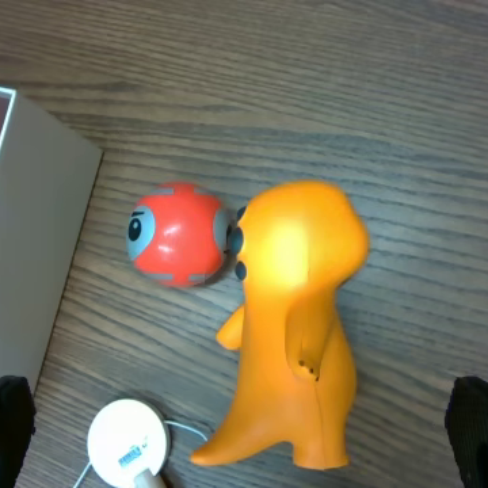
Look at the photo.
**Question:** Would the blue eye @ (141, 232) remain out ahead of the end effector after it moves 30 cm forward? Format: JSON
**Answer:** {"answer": false}

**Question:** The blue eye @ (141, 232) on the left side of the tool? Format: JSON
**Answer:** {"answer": true}

